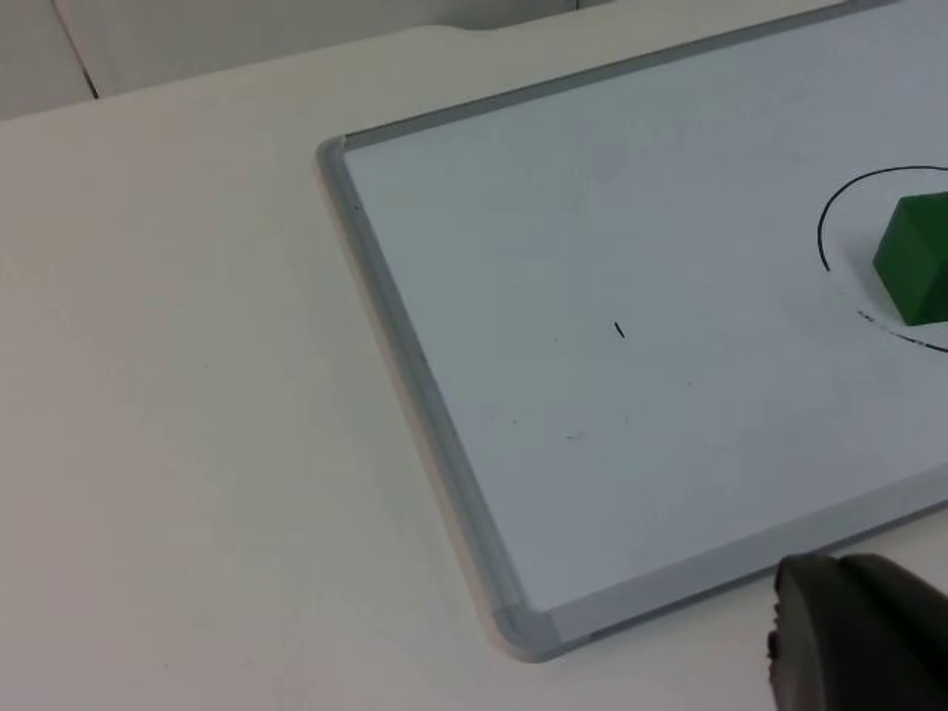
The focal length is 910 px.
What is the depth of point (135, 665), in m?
0.404
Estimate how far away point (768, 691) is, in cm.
38.2
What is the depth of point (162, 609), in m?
0.421
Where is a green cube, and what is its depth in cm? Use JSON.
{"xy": [919, 258], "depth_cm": 48.0}
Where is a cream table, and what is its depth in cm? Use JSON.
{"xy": [178, 415], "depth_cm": 49.4}
